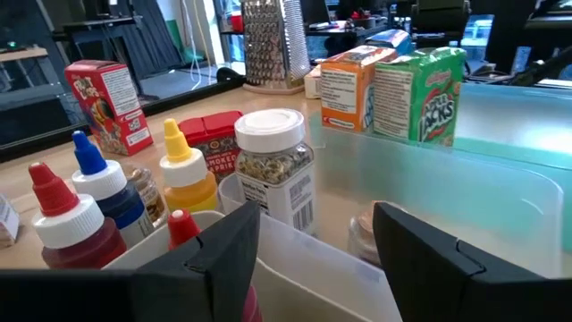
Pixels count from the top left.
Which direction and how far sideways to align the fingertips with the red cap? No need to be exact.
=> left 4cm
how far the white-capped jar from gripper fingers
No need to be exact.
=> about 8cm
